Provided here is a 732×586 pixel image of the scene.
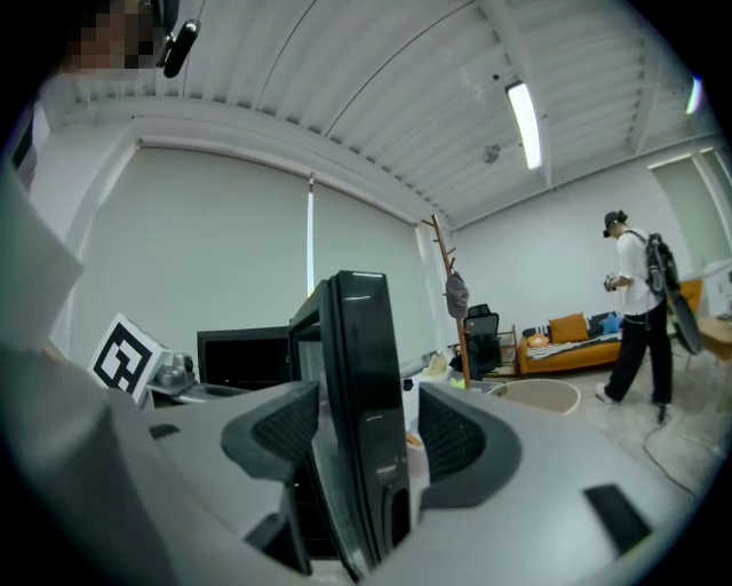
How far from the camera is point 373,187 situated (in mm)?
1888

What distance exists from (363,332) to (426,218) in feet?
9.726

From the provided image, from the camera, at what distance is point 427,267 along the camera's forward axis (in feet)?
8.183

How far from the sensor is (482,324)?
6.813 feet

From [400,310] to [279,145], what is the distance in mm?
2091

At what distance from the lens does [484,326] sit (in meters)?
2.031

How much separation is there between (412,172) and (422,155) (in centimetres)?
29.0

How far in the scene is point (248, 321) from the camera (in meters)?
0.995

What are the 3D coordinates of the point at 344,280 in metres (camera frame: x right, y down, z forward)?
(-0.014, -0.008, 0.101)

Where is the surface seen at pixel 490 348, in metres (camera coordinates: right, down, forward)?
(1.473, 0.648, 1.784)

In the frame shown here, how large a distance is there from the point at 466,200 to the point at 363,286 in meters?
3.409

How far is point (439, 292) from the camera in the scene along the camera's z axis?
234.8cm

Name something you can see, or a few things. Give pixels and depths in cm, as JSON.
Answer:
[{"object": "door", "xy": [356, 326], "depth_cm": 9.8}]

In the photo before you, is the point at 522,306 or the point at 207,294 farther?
the point at 522,306

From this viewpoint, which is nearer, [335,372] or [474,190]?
[335,372]

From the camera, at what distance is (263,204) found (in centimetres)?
118.6

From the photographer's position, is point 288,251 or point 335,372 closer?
point 335,372

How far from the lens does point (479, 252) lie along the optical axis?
112.69 inches
